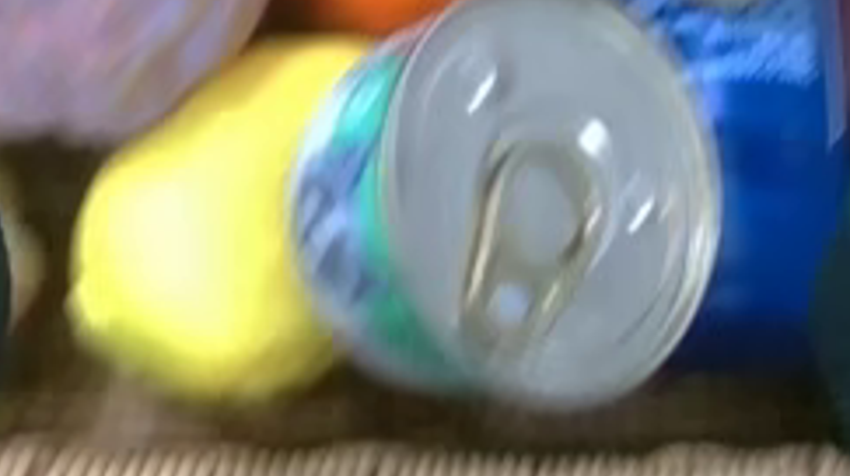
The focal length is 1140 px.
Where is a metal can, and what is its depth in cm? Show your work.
Pixel: (508, 176)
Opposite edges: (409, 32), (612, 396)
Span in pixels = √((612 - 409)² + (396 - 32)²) = 417 px
Real span ≈ 6.0 cm
Depth = focal length × real span / span in pixels = 1140 × 6.0 / 417 = 16.4 cm
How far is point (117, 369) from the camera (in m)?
0.242
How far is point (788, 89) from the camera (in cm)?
20.2
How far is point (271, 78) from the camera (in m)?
0.207
